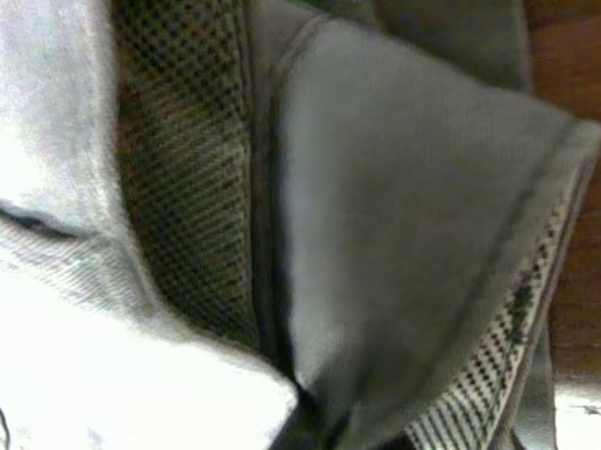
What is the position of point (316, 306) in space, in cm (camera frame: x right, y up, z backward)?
(0.3, -1.4, -8.9)

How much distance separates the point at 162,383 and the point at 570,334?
0.269 feet

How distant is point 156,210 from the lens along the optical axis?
0.330 ft

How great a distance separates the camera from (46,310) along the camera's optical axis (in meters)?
0.117

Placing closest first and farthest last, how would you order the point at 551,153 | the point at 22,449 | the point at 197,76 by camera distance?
1. the point at 551,153
2. the point at 197,76
3. the point at 22,449

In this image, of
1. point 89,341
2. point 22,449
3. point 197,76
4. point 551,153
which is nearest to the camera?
point 551,153

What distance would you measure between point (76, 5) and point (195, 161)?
0.103 ft

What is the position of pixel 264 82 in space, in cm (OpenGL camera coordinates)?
(-0.6, 2.4, -9.1)

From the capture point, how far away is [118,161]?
98 millimetres

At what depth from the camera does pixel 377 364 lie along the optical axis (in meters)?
0.085

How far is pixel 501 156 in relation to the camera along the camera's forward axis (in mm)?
76

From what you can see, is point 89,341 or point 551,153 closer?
point 551,153

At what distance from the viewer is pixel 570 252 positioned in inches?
3.15

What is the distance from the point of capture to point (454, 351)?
0.081 metres

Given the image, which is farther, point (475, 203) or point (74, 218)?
point (74, 218)

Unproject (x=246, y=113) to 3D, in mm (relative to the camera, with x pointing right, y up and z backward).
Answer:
(-9, 19, -93)

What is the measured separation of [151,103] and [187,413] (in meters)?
0.066

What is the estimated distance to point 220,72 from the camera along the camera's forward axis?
0.305ft

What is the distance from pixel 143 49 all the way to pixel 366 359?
65 mm

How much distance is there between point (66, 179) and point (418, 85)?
0.215 ft

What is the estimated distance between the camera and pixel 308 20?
87 mm

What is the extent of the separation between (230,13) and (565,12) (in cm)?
5.2

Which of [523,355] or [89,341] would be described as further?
[89,341]
